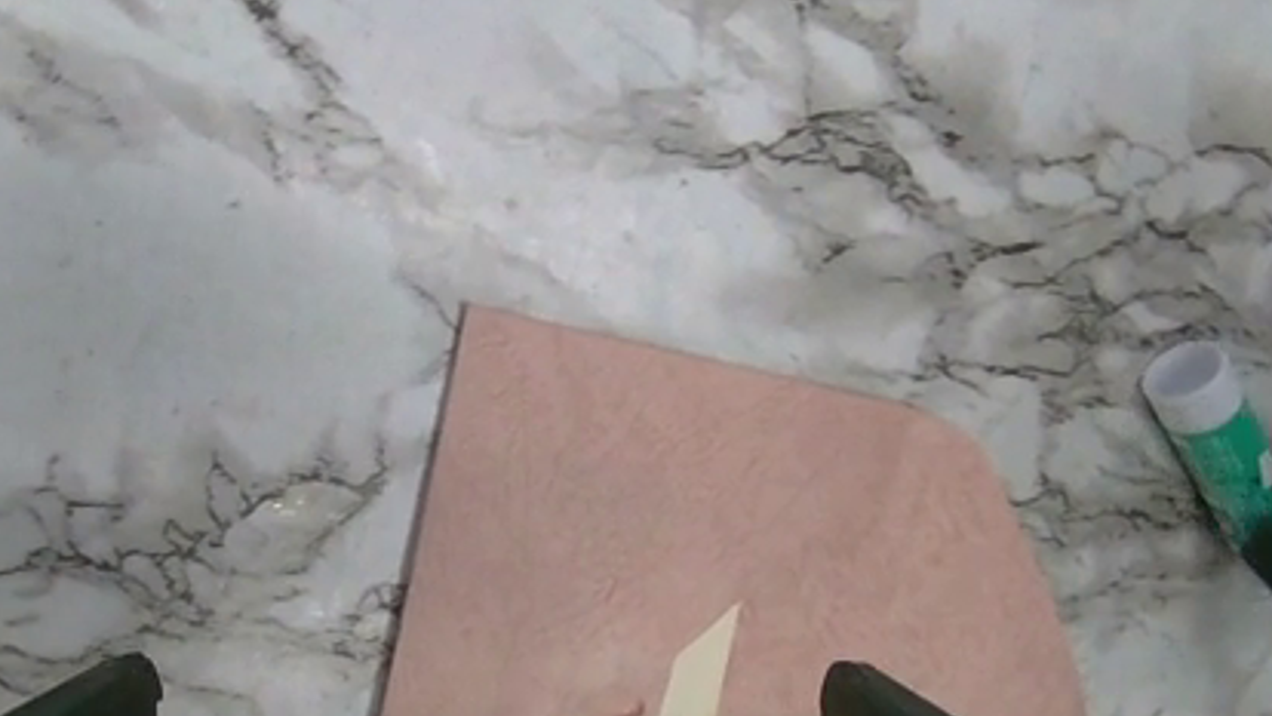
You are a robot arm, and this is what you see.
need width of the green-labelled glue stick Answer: Around 0.8 inches, I'd say.
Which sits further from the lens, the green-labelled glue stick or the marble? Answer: The green-labelled glue stick is more distant.
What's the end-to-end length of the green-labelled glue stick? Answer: It's 2.0 inches long.
